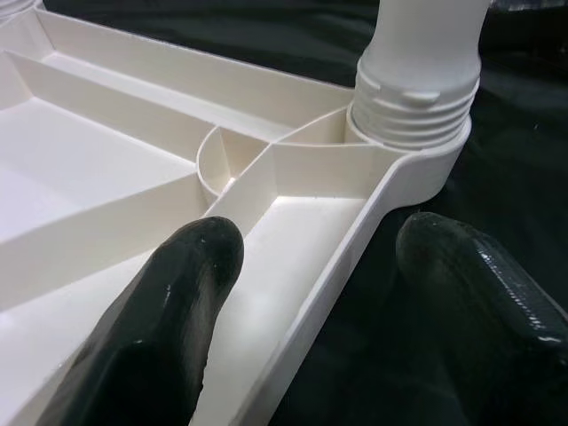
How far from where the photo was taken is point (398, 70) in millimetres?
143

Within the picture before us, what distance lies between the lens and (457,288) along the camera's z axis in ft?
0.232

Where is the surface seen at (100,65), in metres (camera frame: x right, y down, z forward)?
(-0.159, -0.126, 0.302)

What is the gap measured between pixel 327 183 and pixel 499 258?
11.0 cm

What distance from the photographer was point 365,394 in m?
0.117

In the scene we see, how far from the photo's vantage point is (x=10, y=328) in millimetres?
147

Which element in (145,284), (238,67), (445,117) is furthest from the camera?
(238,67)

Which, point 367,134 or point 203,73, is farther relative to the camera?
point 203,73

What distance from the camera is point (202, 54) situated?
23.9 centimetres

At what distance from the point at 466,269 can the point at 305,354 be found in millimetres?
76

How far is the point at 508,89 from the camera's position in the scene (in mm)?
229

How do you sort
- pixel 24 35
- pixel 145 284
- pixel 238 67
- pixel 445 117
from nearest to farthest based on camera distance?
pixel 145 284 → pixel 445 117 → pixel 238 67 → pixel 24 35

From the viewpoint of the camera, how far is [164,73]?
0.882 ft

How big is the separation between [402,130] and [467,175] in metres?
0.059

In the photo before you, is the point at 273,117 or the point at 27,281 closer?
the point at 27,281

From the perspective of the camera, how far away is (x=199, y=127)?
19.3 centimetres

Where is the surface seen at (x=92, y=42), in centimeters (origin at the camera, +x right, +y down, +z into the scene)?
(-16.1, -14.1, 29.2)

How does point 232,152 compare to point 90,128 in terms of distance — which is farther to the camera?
point 90,128

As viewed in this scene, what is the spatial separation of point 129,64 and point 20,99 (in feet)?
0.271

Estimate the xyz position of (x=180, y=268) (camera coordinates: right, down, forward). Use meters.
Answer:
(-0.020, 0.011, 0.067)

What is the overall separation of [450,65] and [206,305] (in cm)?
12.7

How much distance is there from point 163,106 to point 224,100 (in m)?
0.056

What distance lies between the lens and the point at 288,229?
0.575 ft
